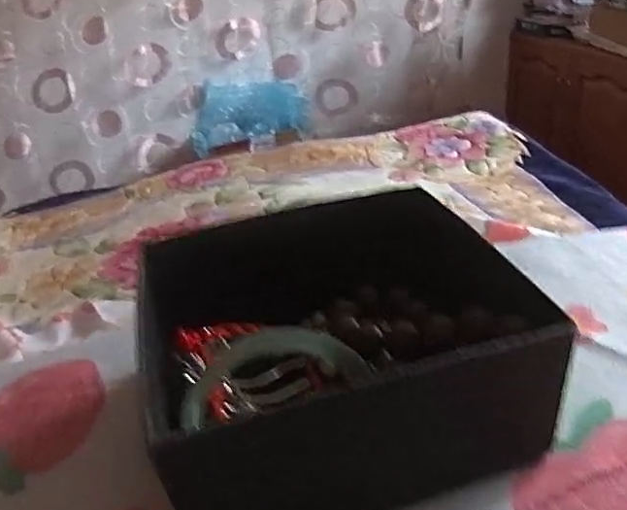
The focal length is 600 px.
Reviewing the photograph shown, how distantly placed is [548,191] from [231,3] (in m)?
1.288

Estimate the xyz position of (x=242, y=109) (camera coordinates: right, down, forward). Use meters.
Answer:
(-0.255, -0.494, 1.974)

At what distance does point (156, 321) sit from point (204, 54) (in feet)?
6.145

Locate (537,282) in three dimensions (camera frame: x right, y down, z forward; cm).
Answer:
(11.5, 1.2, 29.6)

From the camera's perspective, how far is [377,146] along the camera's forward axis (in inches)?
53.88

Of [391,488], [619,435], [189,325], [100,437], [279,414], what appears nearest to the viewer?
[279,414]

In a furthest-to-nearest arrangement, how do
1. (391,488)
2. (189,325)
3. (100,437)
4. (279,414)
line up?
(189,325)
(100,437)
(391,488)
(279,414)

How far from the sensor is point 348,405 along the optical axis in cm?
15.1

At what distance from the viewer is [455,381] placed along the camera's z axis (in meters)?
0.158

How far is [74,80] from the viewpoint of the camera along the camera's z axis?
1.809 metres

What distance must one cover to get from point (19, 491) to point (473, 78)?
2182 millimetres

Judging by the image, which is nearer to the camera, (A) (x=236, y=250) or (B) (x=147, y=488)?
(B) (x=147, y=488)

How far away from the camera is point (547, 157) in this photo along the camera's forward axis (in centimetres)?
126.6

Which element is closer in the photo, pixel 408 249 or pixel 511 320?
pixel 511 320

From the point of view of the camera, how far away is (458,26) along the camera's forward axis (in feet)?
6.687

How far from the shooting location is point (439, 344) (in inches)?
7.94

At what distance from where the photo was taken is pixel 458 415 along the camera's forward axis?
16.4cm

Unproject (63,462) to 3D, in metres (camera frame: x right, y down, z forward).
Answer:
(-0.106, 0.074, 0.220)

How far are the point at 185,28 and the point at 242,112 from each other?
0.358 metres

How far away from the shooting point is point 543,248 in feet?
1.075

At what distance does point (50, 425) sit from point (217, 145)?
5.628 ft

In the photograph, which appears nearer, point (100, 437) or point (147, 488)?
point (147, 488)

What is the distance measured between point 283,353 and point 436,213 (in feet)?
0.286
